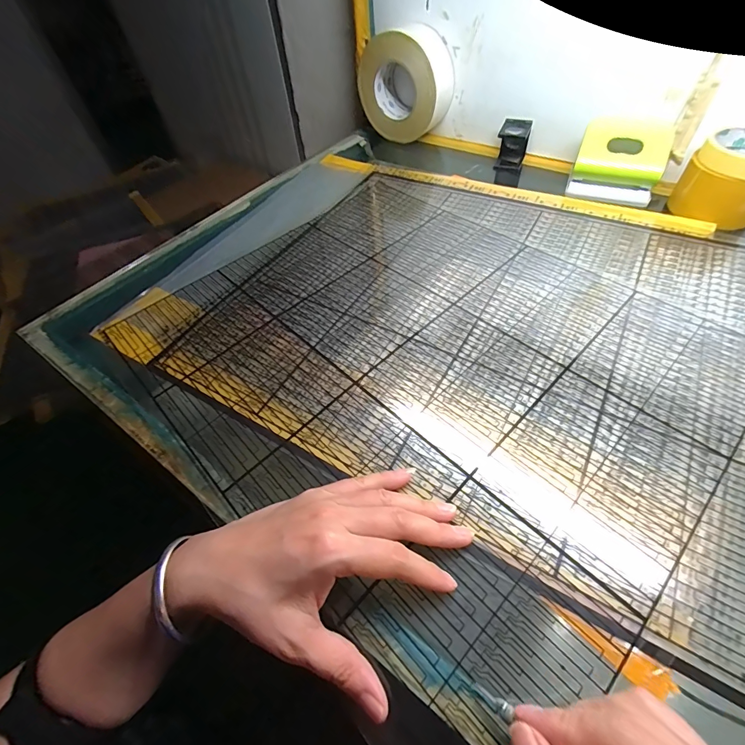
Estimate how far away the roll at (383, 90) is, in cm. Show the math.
Opposite edges: (406, 26), (406, 144)
True size ~ 18.7 cm
Size in pixels = 144 - 26 = 118 px
Focal length ~ 380 px
Depth = focal length * true size / size in pixels = 380 * 18.7 / 118 = 60.2 cm
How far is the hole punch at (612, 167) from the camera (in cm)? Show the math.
Opposite edges: (578, 151), (666, 167)
True size ~ 11.2 cm
Size in pixels = sqrt((666 - 578)**2 + (167 - 151)**2) = 89 px
Depth = focal length * true size / size in pixels = 380 * 11.2 / 89 = 47.8 cm
